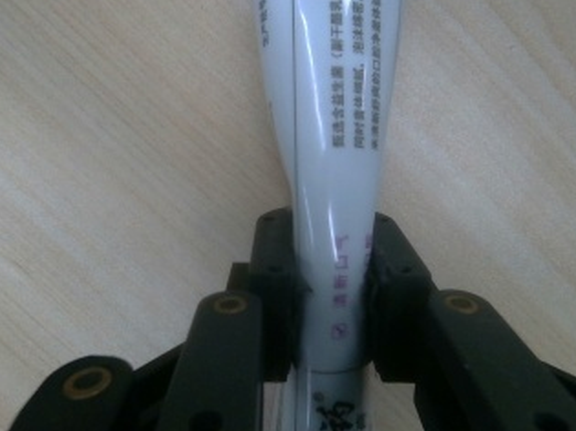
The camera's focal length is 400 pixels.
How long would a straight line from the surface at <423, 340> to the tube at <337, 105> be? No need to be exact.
Somewhere around 5 cm.
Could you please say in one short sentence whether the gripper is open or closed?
The gripper is closed around an object between its jaws.
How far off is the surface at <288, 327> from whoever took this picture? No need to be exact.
Its depth is about 8 cm.
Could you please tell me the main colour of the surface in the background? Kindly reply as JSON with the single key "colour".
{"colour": "beige"}
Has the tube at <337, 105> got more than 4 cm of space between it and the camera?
Yes.
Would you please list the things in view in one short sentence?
A white tube with printed Chinese text, a black gripper and a light wood-grain surface are in view.
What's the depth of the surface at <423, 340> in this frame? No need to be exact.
About 7 cm from the camera.
